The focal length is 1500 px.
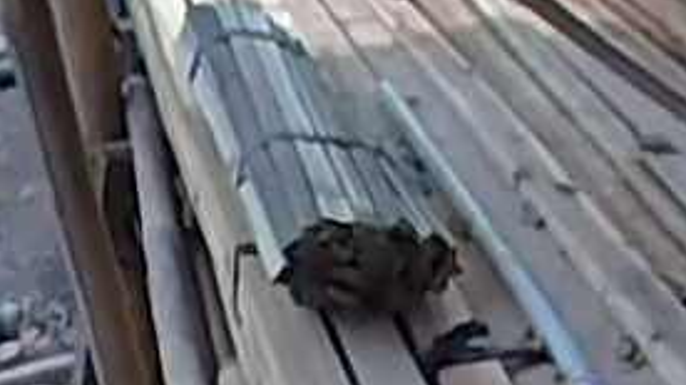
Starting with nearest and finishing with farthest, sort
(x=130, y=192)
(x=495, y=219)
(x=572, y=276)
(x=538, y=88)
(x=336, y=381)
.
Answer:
(x=336, y=381)
(x=572, y=276)
(x=495, y=219)
(x=538, y=88)
(x=130, y=192)

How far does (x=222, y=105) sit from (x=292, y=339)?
1.023 feet

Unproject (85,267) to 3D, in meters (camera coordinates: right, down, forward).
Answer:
(-0.230, 0.067, 1.341)

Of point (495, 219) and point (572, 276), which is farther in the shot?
point (495, 219)

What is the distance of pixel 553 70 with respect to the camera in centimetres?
171.8

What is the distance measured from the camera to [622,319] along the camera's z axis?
1215 mm

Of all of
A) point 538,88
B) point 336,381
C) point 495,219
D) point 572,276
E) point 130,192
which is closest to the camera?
point 336,381

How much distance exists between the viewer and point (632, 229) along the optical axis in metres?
1.36

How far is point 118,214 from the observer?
7.095 feet

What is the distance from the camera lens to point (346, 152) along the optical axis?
4.375ft

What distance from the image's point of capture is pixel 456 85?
1710 millimetres

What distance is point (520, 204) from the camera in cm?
141.9

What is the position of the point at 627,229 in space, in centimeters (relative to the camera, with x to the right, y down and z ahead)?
(25.8, 3.4, 136.2)

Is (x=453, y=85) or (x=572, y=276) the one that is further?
(x=453, y=85)

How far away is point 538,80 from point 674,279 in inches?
18.75

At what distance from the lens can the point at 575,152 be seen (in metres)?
1.54

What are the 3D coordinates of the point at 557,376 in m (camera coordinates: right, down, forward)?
(0.167, 0.143, 1.163)

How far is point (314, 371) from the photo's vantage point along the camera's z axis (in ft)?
3.77

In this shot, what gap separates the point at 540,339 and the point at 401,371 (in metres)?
0.13

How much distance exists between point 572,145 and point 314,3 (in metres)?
0.59

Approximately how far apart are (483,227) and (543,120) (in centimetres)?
26.1

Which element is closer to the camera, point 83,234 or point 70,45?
point 83,234

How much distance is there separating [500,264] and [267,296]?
221mm
